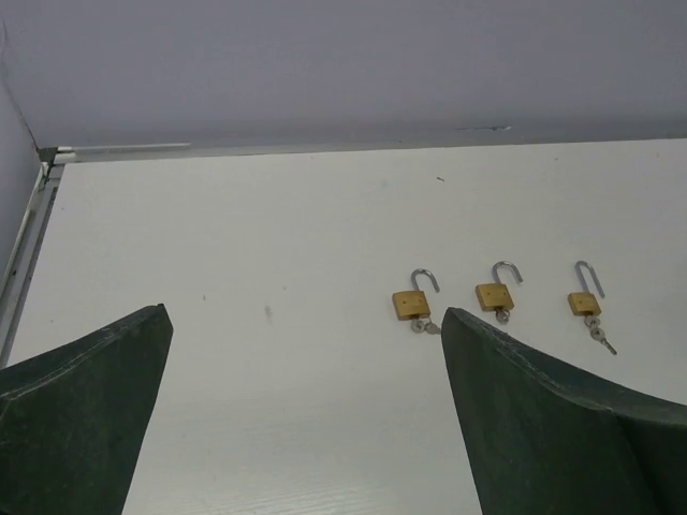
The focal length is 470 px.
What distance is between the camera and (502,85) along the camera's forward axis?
2.311 ft

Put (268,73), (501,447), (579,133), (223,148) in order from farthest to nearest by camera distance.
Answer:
(579,133) > (223,148) > (268,73) > (501,447)

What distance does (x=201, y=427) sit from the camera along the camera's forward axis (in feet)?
1.400

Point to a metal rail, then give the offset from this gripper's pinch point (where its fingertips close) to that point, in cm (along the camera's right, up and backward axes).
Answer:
(23, 258), offset (-37.4, 1.8, -38.9)

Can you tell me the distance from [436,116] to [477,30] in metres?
0.135

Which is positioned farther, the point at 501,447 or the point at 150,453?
the point at 150,453

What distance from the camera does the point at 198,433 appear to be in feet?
1.387

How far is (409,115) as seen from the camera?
720 millimetres

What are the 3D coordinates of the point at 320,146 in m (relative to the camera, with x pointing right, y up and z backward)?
(-0.036, 0.169, -0.713)

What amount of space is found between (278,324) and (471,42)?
46.0 cm

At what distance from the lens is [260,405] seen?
44.7 cm

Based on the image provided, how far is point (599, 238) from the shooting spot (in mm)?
634

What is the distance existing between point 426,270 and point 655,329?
0.270 metres

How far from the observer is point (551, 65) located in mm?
692

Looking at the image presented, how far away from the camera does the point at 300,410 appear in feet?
1.470

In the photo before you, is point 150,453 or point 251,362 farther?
point 251,362

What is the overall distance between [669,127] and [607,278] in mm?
420

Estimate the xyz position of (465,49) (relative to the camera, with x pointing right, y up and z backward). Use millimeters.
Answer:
(167, 285, -649)
